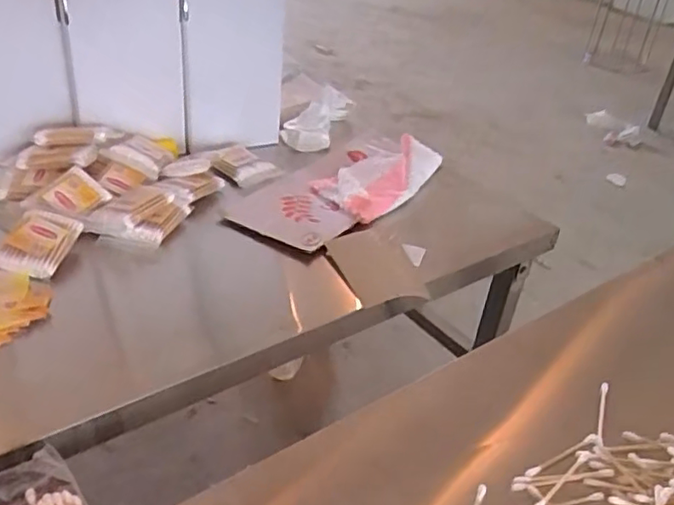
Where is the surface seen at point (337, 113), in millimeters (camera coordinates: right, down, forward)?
(1, -229, 1006)

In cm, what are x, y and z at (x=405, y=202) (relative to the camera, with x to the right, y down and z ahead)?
(8.6, -6.2, 76.4)

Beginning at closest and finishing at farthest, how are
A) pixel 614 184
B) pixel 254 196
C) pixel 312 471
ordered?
pixel 254 196 < pixel 312 471 < pixel 614 184

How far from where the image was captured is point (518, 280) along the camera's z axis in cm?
79.0

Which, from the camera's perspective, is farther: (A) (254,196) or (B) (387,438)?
(B) (387,438)

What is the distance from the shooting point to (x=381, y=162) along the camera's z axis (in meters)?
0.844

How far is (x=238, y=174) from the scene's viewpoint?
77.8cm

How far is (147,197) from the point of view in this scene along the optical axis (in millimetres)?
659

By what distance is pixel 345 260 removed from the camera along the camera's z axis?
0.663m

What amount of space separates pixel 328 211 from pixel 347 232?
0.066 meters

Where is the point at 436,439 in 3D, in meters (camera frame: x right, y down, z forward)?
(0.282, 0.534, 1.740)

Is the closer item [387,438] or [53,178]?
[53,178]

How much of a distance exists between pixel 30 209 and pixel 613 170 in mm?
2101

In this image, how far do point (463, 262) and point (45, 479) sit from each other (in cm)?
45.1

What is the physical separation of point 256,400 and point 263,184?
524 millimetres

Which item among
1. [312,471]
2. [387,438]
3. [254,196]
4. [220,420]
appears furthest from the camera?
[387,438]

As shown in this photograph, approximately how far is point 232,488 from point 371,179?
924 mm

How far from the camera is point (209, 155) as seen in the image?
801mm

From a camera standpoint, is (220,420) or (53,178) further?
(220,420)

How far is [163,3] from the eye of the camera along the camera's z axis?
737mm

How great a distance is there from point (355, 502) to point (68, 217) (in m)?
1.326

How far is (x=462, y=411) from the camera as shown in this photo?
66.30 inches

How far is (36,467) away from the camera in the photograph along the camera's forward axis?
14.79 inches
